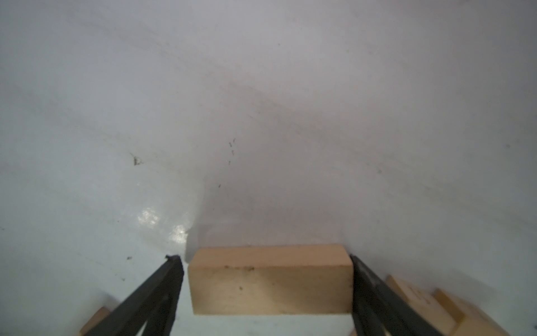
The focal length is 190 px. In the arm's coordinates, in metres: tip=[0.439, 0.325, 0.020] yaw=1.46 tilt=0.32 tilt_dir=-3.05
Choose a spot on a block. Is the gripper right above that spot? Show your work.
Block: pixel (252, 280)
Spot straight below the gripper: (260, 266)
Error right in the image ≈ -0.002 m
Error up in the image ≈ 0.002 m
Image right, in the arm's axes = (cos(yaw), sin(yaw)) = (cos(1.46), sin(1.46)) = (0.111, 0.994)
Image up, in the arm's axes = (-sin(yaw), cos(yaw)) = (-0.994, 0.111)
Move = error right × image right + error up × image up = -0.002 × (0.111, 0.994) + 0.002 × (-0.994, 0.111) = (-0.002, -0.002) m
Goal = tip + move = (0.439, 0.325) + (-0.002, -0.002) = (0.437, 0.323) m
Distance to move = √((-0.002)² + (-0.002)²) = 0.003 m
Lined up (within 0.02 m)? 0.003 < 0.02, so yes
